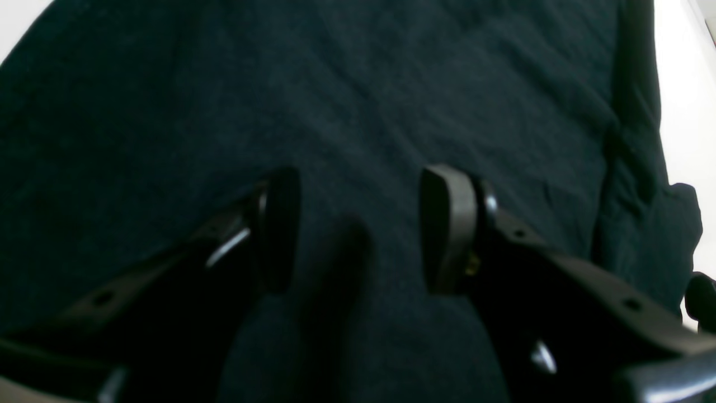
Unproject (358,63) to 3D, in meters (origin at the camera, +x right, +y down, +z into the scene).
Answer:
(-0.003, -0.070, 0.151)

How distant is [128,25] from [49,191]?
65 mm

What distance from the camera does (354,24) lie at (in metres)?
0.151

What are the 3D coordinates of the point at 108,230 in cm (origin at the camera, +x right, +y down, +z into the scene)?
(-8.9, 0.9, 10.5)

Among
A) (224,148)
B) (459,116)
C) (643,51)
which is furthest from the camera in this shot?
(643,51)

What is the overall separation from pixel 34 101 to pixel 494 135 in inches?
8.28

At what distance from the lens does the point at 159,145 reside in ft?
0.369

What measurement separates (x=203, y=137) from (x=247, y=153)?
0.017 m

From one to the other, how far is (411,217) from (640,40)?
27.6cm

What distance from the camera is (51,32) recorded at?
0.331 feet

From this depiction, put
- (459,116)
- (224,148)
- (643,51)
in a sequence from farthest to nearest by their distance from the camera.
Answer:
(643,51) > (459,116) > (224,148)

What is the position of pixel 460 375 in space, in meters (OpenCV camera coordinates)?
(0.053, 0.094, 0.165)

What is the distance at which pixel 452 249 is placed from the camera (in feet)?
0.289

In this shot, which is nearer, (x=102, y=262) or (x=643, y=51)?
(x=102, y=262)

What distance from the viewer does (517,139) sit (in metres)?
0.197

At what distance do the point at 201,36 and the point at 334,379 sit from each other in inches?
6.12

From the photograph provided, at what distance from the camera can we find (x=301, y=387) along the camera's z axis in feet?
0.425

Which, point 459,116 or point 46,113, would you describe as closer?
point 46,113

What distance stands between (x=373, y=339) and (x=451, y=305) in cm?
4.8

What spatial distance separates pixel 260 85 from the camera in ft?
0.426

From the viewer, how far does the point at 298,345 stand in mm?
130

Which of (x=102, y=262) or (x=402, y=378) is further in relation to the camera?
(x=402, y=378)

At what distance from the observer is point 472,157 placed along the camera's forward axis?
180 mm
